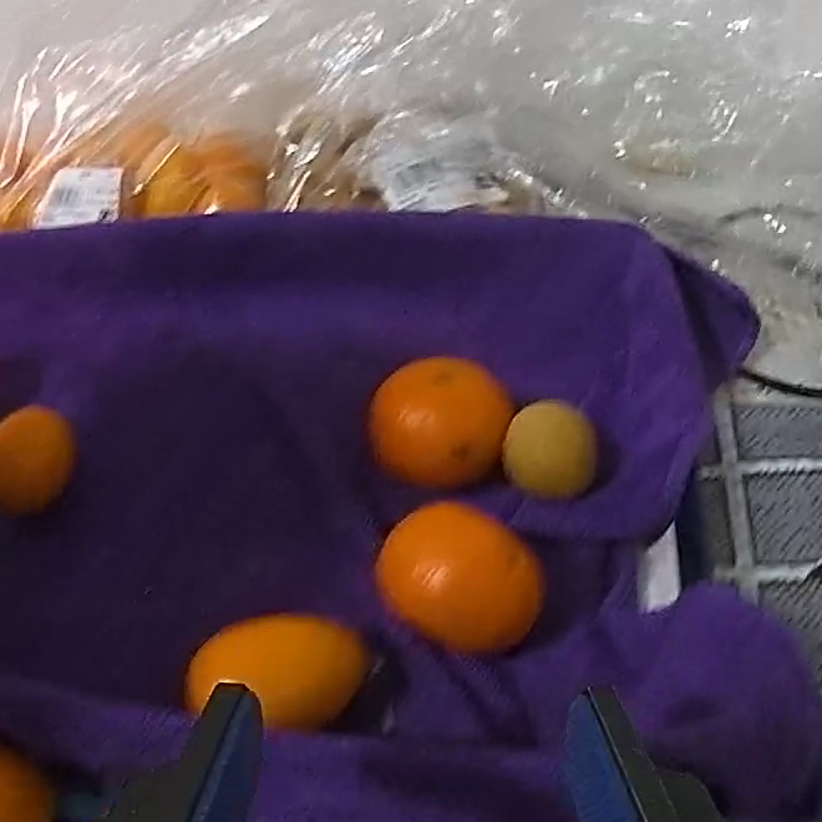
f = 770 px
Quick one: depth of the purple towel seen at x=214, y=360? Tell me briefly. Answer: Somewhere near 28 centimeters.
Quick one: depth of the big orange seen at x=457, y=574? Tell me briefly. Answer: Somewhere near 17 centimeters.
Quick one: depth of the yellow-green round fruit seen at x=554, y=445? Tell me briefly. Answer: Somewhere near 21 centimeters.
